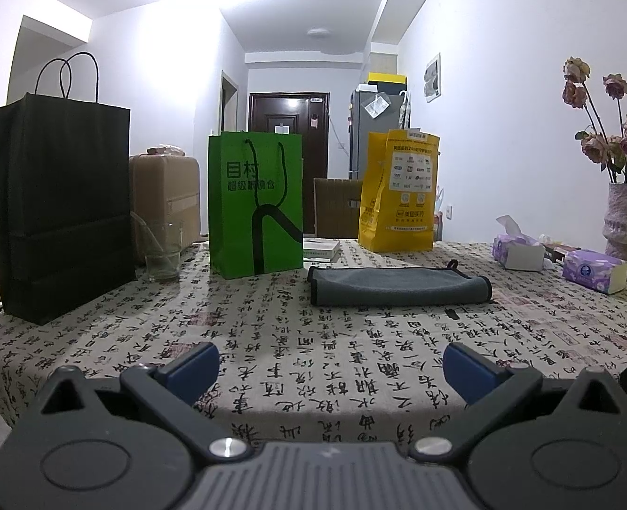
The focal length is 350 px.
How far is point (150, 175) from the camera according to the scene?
639mm

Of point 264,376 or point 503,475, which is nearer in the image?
point 503,475

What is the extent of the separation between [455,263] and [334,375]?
474mm

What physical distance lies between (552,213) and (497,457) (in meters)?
1.38

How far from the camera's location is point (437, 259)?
810mm

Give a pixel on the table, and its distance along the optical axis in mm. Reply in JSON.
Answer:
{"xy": [334, 369], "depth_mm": 344}

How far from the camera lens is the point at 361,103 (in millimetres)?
3284

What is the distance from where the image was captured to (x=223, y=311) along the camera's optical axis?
487mm

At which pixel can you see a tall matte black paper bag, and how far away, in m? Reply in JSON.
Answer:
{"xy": [59, 209], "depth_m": 0.418}

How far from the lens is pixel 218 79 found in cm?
345.0

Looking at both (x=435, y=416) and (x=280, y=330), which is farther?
(x=280, y=330)

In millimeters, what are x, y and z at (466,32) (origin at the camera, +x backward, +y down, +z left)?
(-1703, -1387, -925)

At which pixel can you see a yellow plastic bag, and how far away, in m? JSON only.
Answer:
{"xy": [400, 190], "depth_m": 0.826}

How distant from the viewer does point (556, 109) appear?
1.01 metres

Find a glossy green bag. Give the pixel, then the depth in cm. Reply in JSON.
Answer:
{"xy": [255, 204], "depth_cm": 64.5}

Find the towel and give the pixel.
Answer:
[398, 285]

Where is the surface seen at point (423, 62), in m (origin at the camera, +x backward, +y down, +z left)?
(-2.676, -1.712, -0.952)

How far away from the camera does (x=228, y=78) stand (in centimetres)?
380.3

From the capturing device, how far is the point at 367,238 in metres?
0.90

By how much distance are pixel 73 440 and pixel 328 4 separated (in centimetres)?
394.1

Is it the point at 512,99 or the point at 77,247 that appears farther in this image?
the point at 512,99

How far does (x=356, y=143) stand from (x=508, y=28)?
7.343 feet
